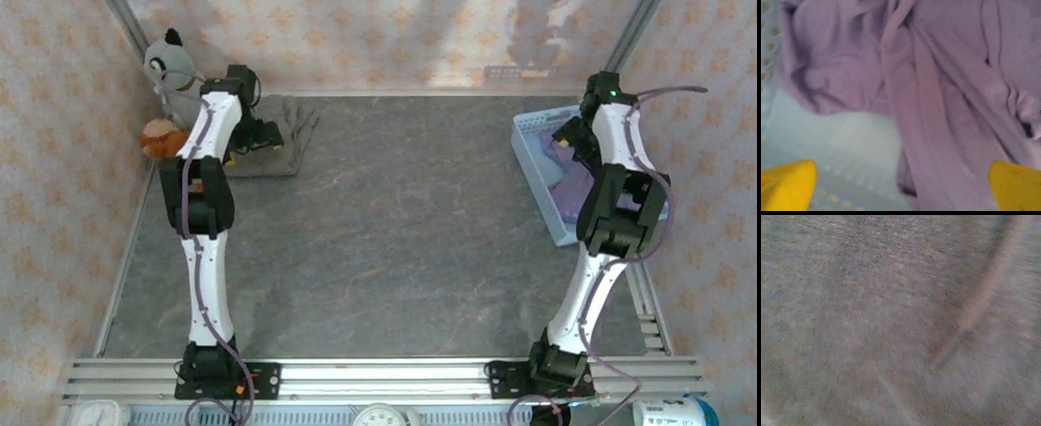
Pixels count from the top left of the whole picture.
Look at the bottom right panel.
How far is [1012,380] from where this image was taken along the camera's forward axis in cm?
12.6

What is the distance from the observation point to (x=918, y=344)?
127mm

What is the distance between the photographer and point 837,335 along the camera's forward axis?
130 mm

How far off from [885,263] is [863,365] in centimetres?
4.9

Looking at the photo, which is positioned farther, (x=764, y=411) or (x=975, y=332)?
(x=764, y=411)

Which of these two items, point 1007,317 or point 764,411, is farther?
point 764,411

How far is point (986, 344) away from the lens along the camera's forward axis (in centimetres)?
12.3

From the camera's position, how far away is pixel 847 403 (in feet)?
0.452

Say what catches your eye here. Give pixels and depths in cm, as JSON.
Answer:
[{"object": "taupe cloth", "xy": [916, 302], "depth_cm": 12.2}]

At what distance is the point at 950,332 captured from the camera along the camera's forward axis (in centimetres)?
12.4

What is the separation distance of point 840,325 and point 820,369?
2.5 cm

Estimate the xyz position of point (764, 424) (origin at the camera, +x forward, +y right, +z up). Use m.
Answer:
(0.145, -0.070, -0.054)

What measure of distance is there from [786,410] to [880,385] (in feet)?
0.167

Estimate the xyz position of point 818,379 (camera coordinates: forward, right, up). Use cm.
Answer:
(13.6, -4.0, -2.9)

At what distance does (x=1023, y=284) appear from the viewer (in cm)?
11.5

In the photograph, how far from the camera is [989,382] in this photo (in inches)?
5.01
